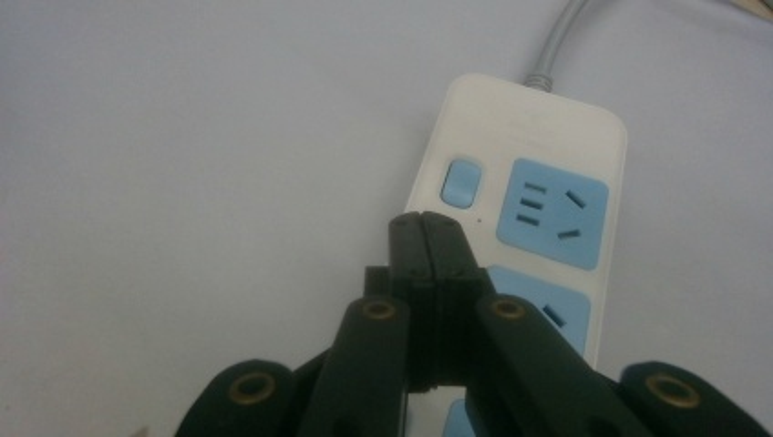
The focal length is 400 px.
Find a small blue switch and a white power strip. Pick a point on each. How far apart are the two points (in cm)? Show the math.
Small blue switch: at (460, 184), depth ≈ 14.0 cm
White power strip: at (522, 213), depth ≈ 13.6 cm
Offset across the image ≈ 2.3 cm
Depth offset = 14.0 − 13.6 = 0.4 cm
Straight-line distance = √(offset across the image² + depth offset²) = √(2.3² + 0.4²) = 2.3 cm
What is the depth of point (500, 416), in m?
0.06
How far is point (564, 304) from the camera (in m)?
0.12
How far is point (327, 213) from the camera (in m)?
0.17
